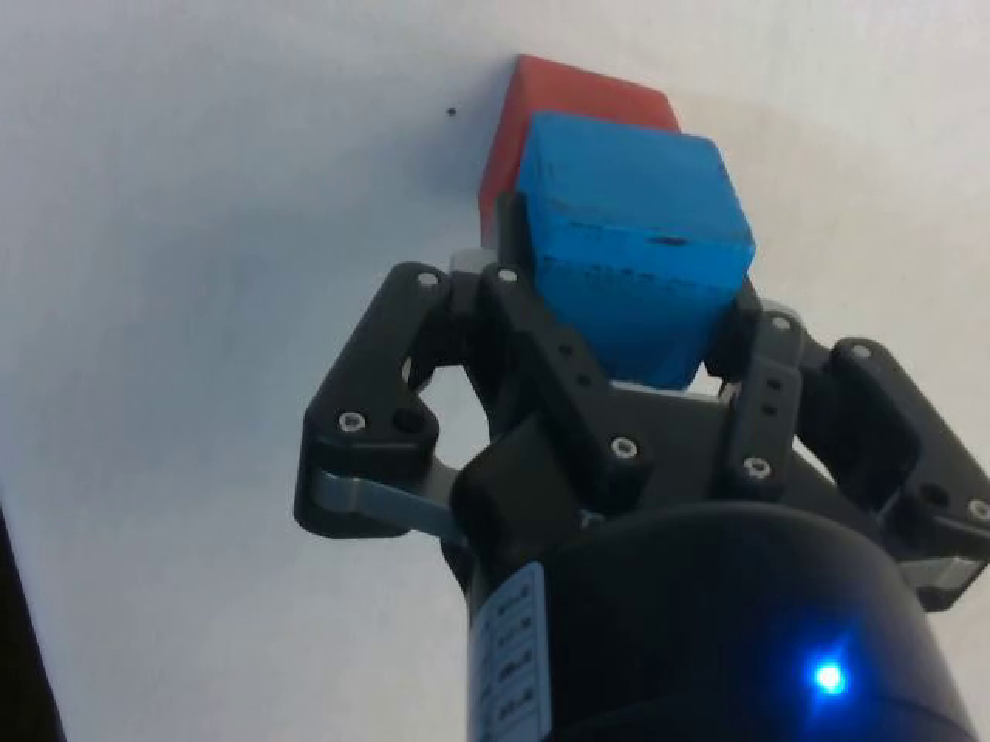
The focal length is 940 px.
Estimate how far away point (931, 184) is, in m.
0.33
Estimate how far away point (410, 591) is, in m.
0.46
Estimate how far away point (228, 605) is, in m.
0.46
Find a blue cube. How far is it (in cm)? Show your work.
Pixel: (644, 248)
Opposite edges: (532, 236), (744, 273)
Span in the image = sqrt((744 - 532)^2 + (273 - 236)^2) = 215 px
True span: about 4.4 cm
Distance = focal length * true span / span in the image = 940 * 4.4 / 215 = 19.2 cm
